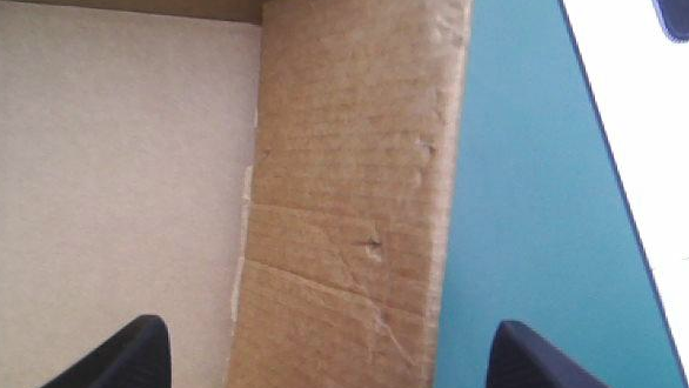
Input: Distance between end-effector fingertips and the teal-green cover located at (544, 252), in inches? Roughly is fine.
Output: From the end effector fingertips to the teal-green cover located at (544, 252) it is 6 inches.
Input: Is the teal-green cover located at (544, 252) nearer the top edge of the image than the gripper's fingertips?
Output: Yes.
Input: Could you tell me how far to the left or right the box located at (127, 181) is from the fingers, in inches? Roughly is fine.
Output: To be in line with the box located at (127, 181), the fingertips should slide 3 inches left.
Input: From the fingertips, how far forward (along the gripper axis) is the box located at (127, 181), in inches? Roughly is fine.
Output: Moving straight along its axis, the tool tip reaches the level of the box located at (127, 181) after 5 inches.
